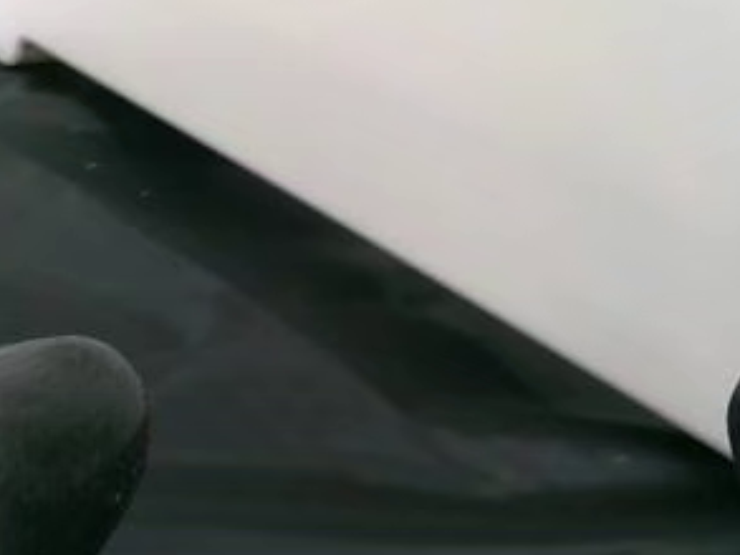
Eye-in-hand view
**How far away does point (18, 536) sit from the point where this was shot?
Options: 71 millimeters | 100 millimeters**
71 millimeters

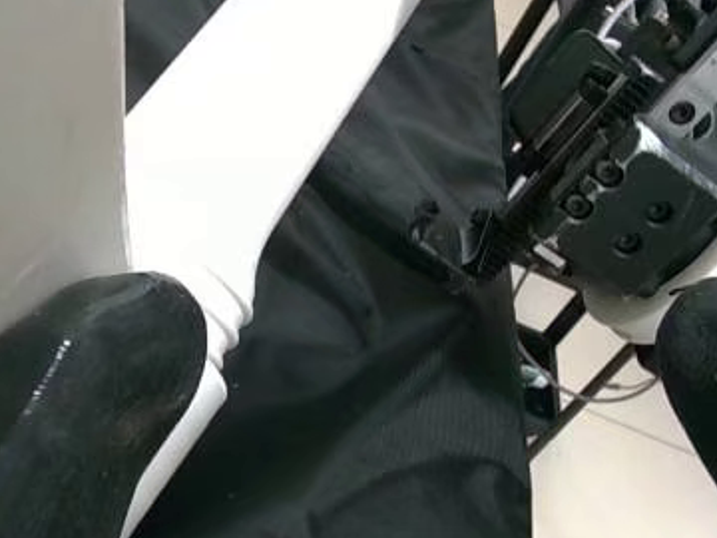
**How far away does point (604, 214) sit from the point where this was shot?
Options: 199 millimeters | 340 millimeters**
199 millimeters

